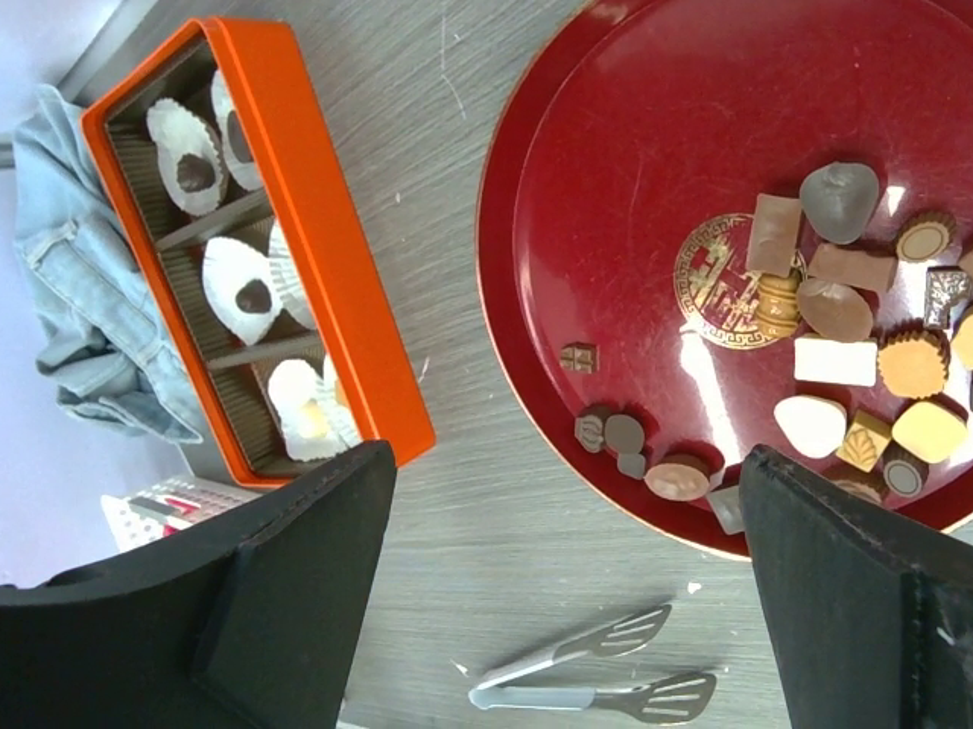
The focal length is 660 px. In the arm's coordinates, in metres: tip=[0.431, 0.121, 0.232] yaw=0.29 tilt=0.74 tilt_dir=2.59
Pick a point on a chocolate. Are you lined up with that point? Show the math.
Chocolate: at (835, 307)
Where the gripper would land, going straight down: (787, 289)
Error right in the picture ≈ 0.022 m
Error up in the picture ≈ -0.006 m
Picture right, in the arm's axes = (cos(yaw), sin(yaw)) = (cos(0.29), sin(0.29)) = (0.958, 0.286)
Picture up, in the arm's axes = (-sin(yaw), cos(yaw)) = (-0.286, 0.958)
Move = error right × picture right + error up × picture up = 0.022 × (0.958, 0.286) + (-0.006) × (-0.286, 0.958) = (0.023, 0.001) m
Goal = tip + move = (0.431, 0.121) + (0.023, 0.001) = (0.454, 0.122) m
Length of the move = √(0.023² + 0.001²) = 0.023 m
Lined up (within 0.02 m)? 0.023 ≥ 0.02, so no
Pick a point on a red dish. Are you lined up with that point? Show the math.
Red dish: at (687, 99)
Where the gripper would land, going straight down: (787, 289)
Error right in the picture ≈ -0.059 m
Error up in the picture ≈ 0.084 m
Picture right, in the arm's axes = (cos(yaw), sin(yaw)) = (cos(0.29), sin(0.29)) = (0.958, 0.286)
Picture up, in the arm's axes = (-sin(yaw), cos(yaw)) = (-0.286, 0.958)
Move = error right × picture right + error up × picture up = -0.059 × (0.958, 0.286) + 0.084 × (-0.286, 0.958) = (-0.081, 0.064) m
Goal = tip + move = (0.431, 0.121) + (-0.081, 0.064) = (0.350, 0.185) m
Length of the move = √((-0.081)² + 0.064²) = 0.103 m
Lined up (within 0.02 m)? 0.103 ≥ 0.02, so no
